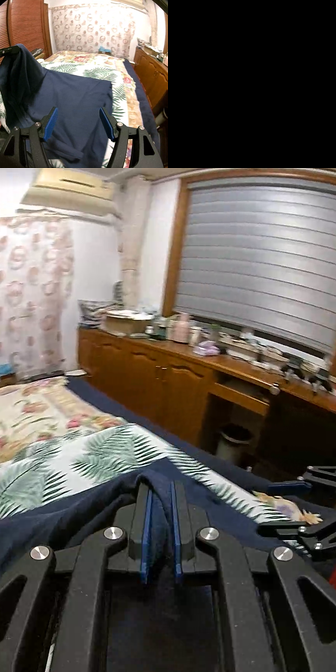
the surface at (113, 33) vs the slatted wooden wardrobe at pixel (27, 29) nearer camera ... The slatted wooden wardrobe at pixel (27, 29).
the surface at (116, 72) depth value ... 443 mm.
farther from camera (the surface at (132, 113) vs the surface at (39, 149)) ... The surface at (132, 113).
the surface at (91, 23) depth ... 1618 mm.
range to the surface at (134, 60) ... 1842 mm.
